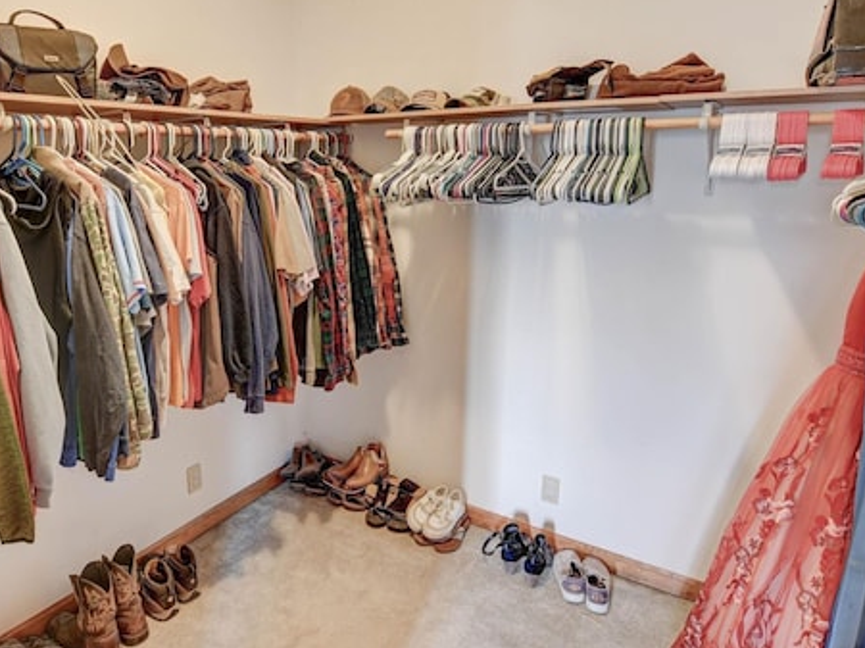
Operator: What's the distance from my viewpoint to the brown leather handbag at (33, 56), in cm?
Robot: Roughly 228.3 cm.
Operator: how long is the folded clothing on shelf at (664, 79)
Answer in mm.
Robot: It's 410 mm long.
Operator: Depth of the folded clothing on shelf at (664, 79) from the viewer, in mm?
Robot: 2467 mm from the camera.
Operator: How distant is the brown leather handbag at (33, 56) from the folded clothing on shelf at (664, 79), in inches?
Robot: It's about 79.9 in.
